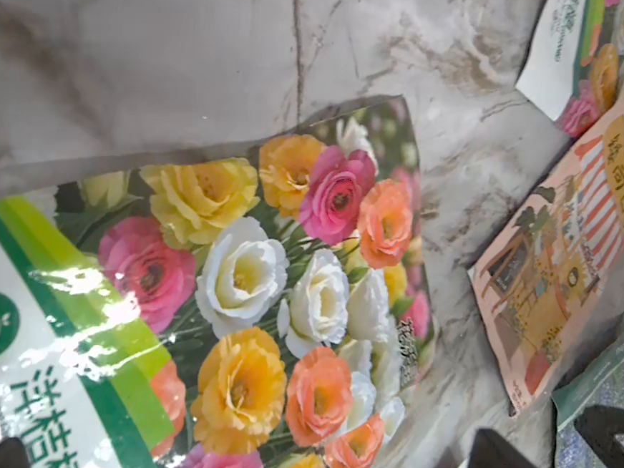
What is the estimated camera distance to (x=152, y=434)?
0.15 meters

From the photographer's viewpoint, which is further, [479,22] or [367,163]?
[479,22]

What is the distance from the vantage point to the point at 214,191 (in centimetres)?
14.0

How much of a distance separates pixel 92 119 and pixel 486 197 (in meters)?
0.19

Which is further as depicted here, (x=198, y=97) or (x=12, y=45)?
(x=198, y=97)

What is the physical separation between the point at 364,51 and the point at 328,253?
69mm

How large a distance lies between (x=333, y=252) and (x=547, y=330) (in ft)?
0.59

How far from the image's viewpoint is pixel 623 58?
0.31 meters

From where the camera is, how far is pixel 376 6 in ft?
0.56

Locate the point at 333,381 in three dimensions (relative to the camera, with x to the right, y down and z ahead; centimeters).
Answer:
(0.6, 5.1, 19.1)

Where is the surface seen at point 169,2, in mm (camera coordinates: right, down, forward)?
(-39, -59, 121)

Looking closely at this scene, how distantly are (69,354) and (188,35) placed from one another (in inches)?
3.43

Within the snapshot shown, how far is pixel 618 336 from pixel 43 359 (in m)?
0.40

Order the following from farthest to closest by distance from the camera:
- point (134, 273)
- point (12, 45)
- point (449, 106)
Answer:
point (449, 106)
point (134, 273)
point (12, 45)

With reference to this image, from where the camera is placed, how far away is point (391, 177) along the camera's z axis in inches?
7.32

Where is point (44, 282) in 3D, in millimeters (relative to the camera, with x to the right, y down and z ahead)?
(-68, 11, 115)

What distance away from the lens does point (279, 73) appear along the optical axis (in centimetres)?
15.0

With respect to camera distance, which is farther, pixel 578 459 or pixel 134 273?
pixel 578 459

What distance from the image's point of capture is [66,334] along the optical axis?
12.2cm

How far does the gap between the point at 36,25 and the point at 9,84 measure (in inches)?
0.57

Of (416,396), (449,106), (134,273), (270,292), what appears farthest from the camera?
(416,396)

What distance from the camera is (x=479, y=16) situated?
0.693 feet

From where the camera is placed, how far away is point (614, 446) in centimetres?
23.5
